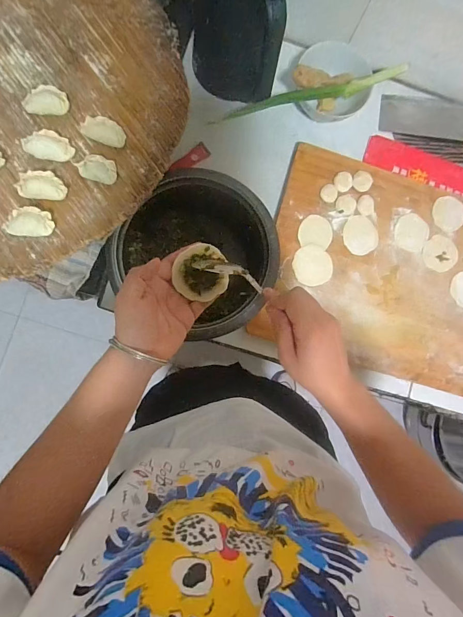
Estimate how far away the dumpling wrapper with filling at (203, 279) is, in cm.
38.4
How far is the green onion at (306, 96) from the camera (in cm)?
60.3
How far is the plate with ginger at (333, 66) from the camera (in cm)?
61.7
